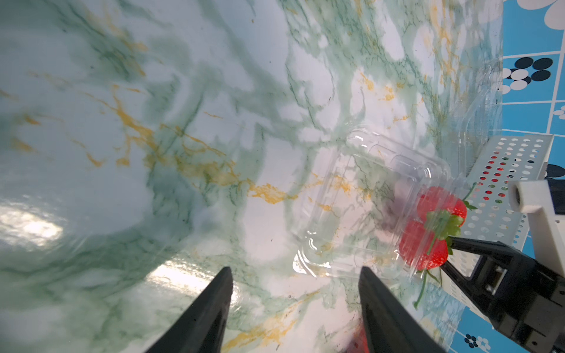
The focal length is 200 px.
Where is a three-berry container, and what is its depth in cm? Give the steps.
Location: (360, 224)
Edge pixels: (347, 276), (402, 144)
Span in pixels = √((402 - 347)² + (276 - 144)²) = 143 px
True span ≈ 14.4 cm
Distance = focal length · true span / span in pixels = 200 · 14.4 / 143 = 20.1 cm
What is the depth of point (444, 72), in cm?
24.4
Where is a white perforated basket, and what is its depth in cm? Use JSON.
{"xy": [513, 157], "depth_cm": 36.5}
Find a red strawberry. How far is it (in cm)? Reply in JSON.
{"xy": [434, 258], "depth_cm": 22.0}
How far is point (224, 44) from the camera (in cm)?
10.2
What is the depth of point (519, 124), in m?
0.491
